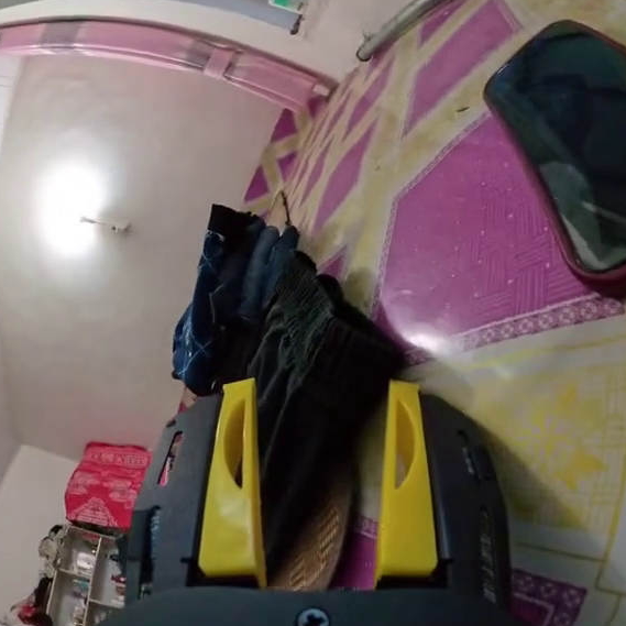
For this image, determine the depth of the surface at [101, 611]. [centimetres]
Approximately 149.1 cm.

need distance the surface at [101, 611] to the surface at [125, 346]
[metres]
Just about 2.453 m.

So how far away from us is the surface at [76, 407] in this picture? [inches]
It's 98.0 in away.

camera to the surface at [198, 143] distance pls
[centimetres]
Depth: 177.6 cm.

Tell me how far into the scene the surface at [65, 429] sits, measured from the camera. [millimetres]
Somewhere near 2591 mm.

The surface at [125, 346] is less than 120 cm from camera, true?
No.

